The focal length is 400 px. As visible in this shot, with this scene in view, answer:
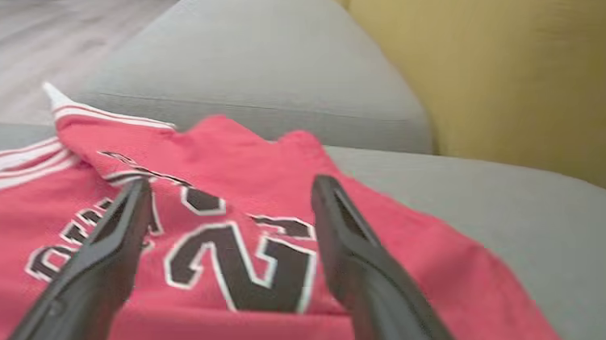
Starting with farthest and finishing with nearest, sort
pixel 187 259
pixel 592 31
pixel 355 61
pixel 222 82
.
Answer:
1. pixel 355 61
2. pixel 222 82
3. pixel 592 31
4. pixel 187 259

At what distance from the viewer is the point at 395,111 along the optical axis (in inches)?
24.05

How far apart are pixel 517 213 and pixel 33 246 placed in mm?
350

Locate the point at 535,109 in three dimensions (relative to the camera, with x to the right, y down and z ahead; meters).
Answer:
(0.272, -0.073, 0.524)

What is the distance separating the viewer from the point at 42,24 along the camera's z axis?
6.436ft

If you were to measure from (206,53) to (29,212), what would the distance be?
477 mm

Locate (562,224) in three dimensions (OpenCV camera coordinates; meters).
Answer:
(0.197, 0.042, 0.345)

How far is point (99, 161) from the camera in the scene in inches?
9.52

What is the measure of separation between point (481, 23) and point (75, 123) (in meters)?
0.534

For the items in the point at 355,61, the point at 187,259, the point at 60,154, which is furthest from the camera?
the point at 355,61

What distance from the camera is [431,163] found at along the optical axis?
41.1 cm

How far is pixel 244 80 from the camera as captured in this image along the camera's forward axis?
1.927 feet

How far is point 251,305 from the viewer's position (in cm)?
18.2

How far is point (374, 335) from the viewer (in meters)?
0.072

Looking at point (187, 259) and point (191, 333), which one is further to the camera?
point (187, 259)

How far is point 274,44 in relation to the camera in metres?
0.724

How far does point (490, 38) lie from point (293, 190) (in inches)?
16.69

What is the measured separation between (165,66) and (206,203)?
1.474 ft

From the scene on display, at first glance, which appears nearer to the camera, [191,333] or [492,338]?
[191,333]

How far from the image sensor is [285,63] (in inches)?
25.56

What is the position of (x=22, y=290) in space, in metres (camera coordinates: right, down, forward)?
(-0.128, 0.056, 0.163)

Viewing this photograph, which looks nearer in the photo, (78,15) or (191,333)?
(191,333)

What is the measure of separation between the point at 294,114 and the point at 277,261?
396 mm
